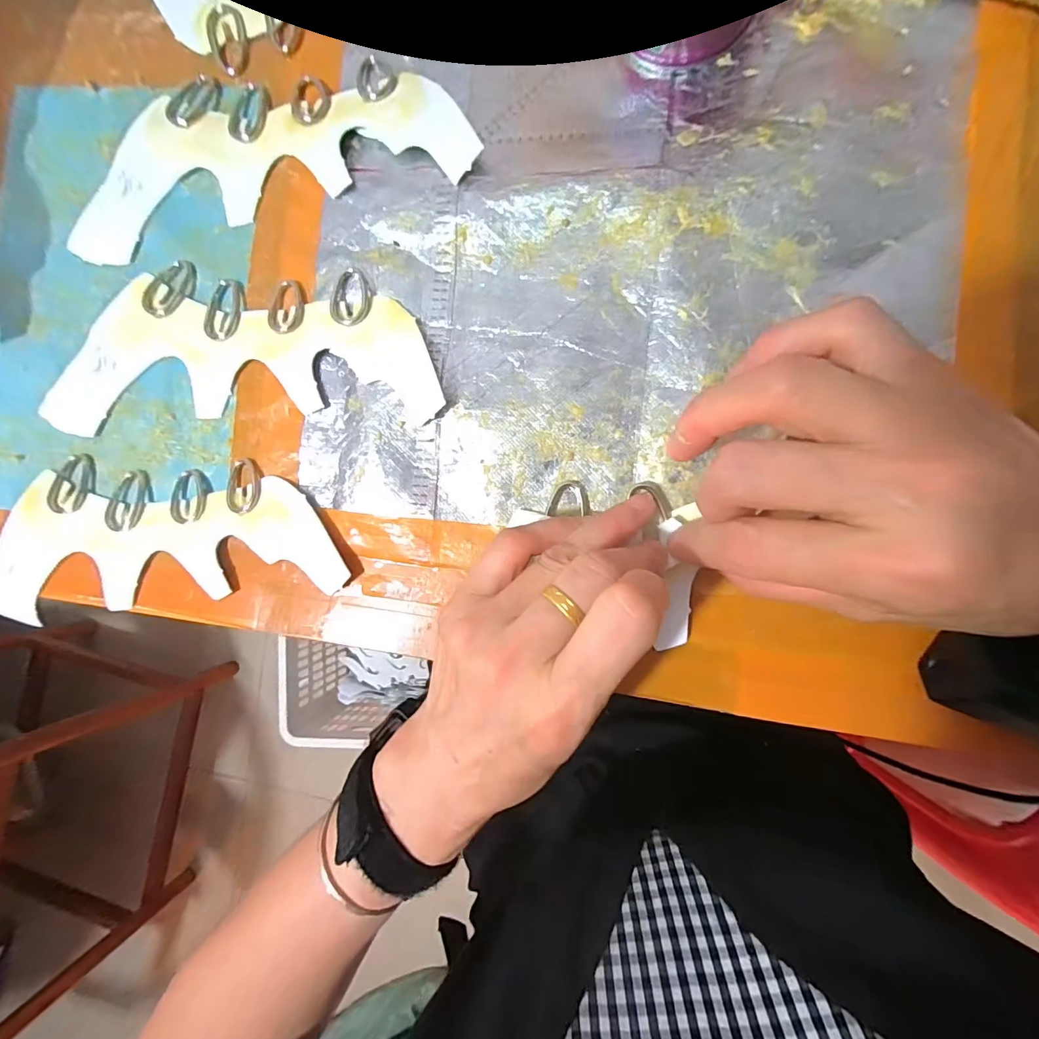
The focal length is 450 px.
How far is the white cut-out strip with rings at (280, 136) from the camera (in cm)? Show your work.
Opposite edges: (66, 243), (481, 141)
Physical size ≈ 22.1 cm
Apparent size = √((481 - 66)² + (243 - 141)²) = 427 px
Distance from the camera = focal length · physical size / apparent size = 450 · 22.1 / 427 = 23.3 cm
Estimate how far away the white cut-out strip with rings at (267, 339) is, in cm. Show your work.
Opposite edges: (38, 408), (443, 395)
Physical size ≈ 21.0 cm
Apparent size = √((443 - 38)² + (408 - 395)²) = 405 px
Distance from the camera = focal length · physical size / apparent size = 450 · 21.0 / 405 = 23.3 cm
